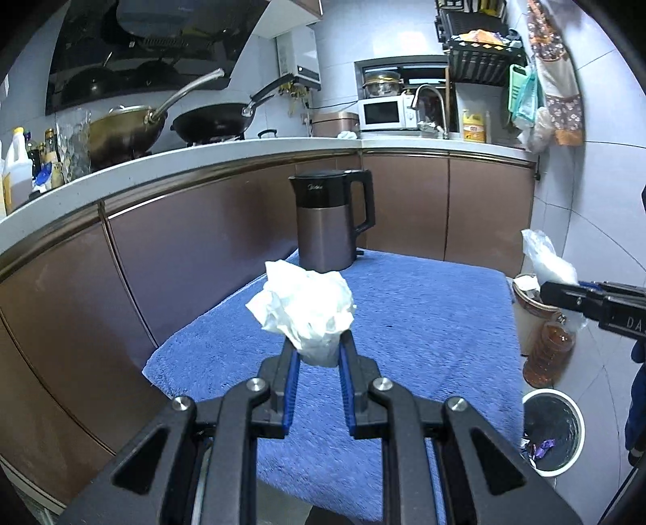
Is the kettle too wide for the fingers, given they open to 87 millimeters?
A) Yes B) No
A) Yes

In comparison with the blue towel near (436, 325), is the white tissue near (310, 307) positioned left or right in the photo?
A) left B) right
A) left

Down or up in the picture: which way must the blue towel near (436, 325) go to end up at the kettle?
A) down B) up
B) up

The beige bin near (523, 307) stays put; if you carried the kettle there, would you move it right or left across the image?
A) left B) right
B) right

Which way does the white tissue need to move relative to the camera to reach the beige bin near (523, 307), farther or closer?
A) closer B) farther
B) farther

